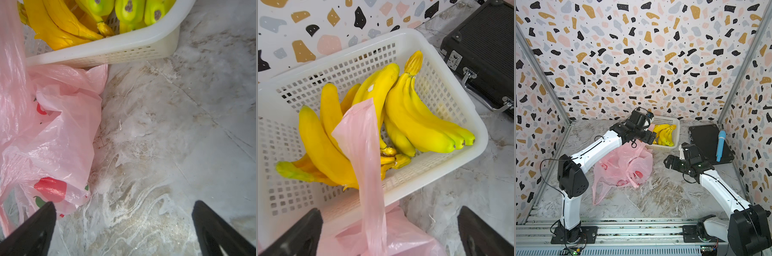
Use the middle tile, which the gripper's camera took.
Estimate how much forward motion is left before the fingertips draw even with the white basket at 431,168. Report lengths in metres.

0.11 metres

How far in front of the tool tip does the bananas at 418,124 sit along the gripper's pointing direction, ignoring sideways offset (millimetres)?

135 millimetres

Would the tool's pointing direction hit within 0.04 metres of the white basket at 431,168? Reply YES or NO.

NO

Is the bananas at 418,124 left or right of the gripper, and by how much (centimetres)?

Right: 4 centimetres

